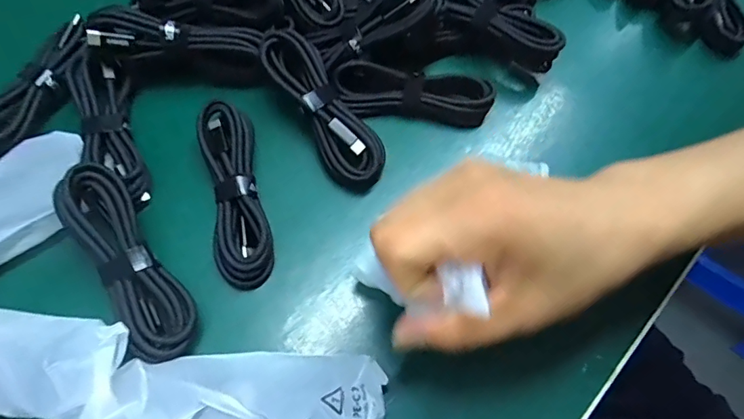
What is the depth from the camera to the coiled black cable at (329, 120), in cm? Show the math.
Edges: (264, 33), (373, 186)
True size parallel to the image plane ~ 11.7 cm
Size in the image = sqrt((373 - 264)**2 + (186 - 33)**2) = 188 px
Focal length ~ 460 px
Depth = focal length * true size / size in the image = 460 * 11.7 / 188 = 28.6 cm
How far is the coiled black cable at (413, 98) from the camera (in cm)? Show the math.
Edges: (331, 82), (491, 107)
True size parallel to the image plane ~ 10.9 cm
Size in the image = sqrt((491 - 331)**2 + (107 - 82)**2) = 162 px
Depth = focal length * true size / size in the image = 460 * 10.9 / 162 = 31.0 cm
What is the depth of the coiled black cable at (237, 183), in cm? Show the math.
Edges: (223, 101), (248, 290)
True size parallel to the image plane ~ 11.3 cm
Size in the image = sqrt((248 - 223)**2 + (290 - 101)**2) = 191 px
Depth = focal length * true size / size in the image = 460 * 11.3 / 191 = 27.2 cm
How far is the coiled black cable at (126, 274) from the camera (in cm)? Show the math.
Edges: (74, 165), (179, 357)
True size parallel to the image plane ~ 11.5 cm
Size in the image = sqrt((179 - 74)**2 + (357 - 165)**2) = 219 px
Depth = focal length * true size / size in the image = 460 * 11.5 / 219 = 24.2 cm
